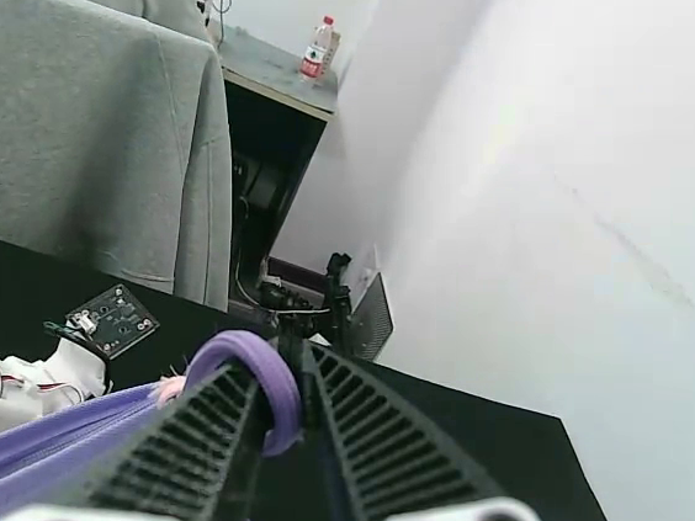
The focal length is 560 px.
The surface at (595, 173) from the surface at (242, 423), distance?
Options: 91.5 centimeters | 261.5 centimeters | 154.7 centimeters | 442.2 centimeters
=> 91.5 centimeters
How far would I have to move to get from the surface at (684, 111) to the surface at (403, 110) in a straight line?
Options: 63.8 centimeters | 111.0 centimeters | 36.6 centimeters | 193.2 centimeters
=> 111.0 centimeters
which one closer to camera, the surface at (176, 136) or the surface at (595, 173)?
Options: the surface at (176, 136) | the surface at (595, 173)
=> the surface at (176, 136)
